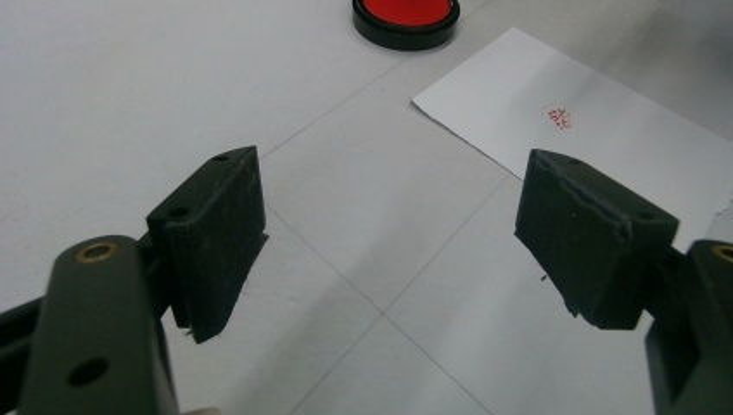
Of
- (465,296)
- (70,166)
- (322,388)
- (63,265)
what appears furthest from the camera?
(70,166)

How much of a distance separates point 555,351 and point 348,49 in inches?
7.63

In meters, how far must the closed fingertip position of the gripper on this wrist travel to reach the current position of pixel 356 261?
0.056

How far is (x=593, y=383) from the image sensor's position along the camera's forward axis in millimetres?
135

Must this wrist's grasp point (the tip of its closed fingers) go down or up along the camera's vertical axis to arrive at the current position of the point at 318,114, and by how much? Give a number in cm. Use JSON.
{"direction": "up", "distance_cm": 4.5}

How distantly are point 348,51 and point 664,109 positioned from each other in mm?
188

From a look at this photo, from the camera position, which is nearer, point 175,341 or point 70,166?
point 175,341

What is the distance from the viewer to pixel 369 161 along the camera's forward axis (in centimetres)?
18.4

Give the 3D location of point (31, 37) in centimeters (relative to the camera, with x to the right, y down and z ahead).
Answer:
(-19.6, -10.0, 21.9)

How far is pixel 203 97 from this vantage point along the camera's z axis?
20.1cm

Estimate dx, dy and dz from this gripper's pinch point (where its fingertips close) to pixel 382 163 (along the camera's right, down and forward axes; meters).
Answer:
(0.003, -0.017, 0.076)

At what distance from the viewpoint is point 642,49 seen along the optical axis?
0.806 ft

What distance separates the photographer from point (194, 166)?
0.176m

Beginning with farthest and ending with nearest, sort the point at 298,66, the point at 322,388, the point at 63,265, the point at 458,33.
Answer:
the point at 458,33 → the point at 298,66 → the point at 322,388 → the point at 63,265

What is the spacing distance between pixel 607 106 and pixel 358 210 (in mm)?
160

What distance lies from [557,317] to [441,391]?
0.056 m

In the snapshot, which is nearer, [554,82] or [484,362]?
[484,362]

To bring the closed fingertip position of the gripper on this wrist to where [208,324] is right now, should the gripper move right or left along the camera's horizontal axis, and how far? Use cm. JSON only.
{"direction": "left", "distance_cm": 3.8}

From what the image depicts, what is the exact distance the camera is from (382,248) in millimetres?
159

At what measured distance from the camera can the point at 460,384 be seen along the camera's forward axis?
0.132m

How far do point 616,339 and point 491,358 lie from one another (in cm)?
5.1

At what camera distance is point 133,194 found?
16.6 cm

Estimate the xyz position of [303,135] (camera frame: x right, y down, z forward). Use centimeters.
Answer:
(-3.2, -3.7, 19.0)

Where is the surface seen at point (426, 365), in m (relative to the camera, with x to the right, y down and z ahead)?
(0.021, 0.057, 0.135)

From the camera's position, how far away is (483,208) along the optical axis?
173mm

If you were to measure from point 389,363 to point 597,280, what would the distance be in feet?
0.270

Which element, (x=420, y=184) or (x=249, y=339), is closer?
(x=249, y=339)
